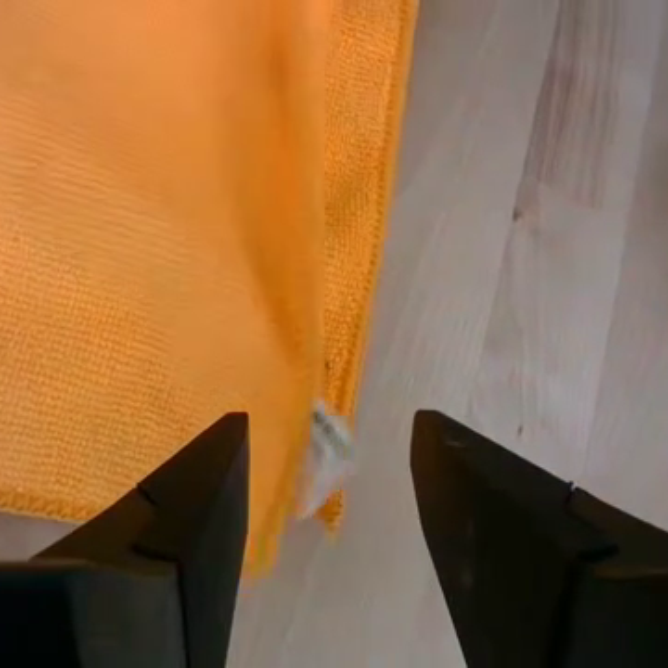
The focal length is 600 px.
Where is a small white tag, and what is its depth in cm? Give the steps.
Position in the image: (320, 446)
Edge pixels: (320, 507), (336, 413)
Size in pixels = sqrt((336 - 320)^2 + (507 - 413)^2) = 95 px
True size ≈ 2.6 cm
Depth = focal length * true size / size in pixels = 600 * 2.6 / 95 = 16.4 cm
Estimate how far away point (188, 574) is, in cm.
6.1
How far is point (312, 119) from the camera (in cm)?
17.0
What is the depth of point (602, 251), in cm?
20.9
